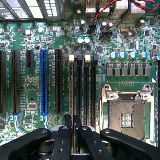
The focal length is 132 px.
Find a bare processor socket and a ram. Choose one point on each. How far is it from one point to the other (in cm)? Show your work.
Bare processor socket: pixel (127, 116), depth ≈ 18.5 cm
Ram: pixel (71, 87), depth ≈ 18.5 cm
Difference across the image ≈ 9.0 cm
Depth difference = 18.5 − 18.5 = 0.0 cm
Distance = √(difference across the image² + depth difference²) = √(9.0² + 0.0²) = 9.0 cm
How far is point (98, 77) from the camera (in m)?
0.187
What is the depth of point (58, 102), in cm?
18.2
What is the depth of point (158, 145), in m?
0.185
